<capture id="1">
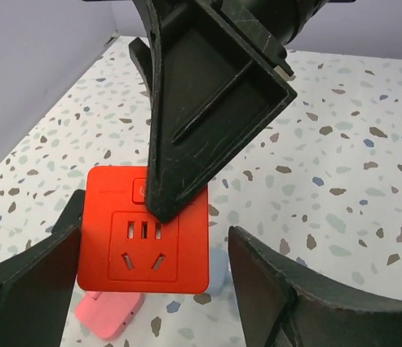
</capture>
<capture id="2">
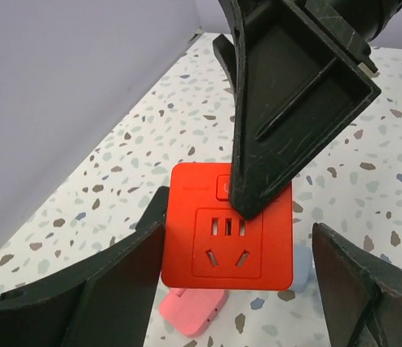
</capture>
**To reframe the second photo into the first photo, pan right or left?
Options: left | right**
right

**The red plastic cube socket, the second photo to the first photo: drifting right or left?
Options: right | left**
left

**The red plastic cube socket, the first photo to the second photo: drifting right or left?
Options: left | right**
right

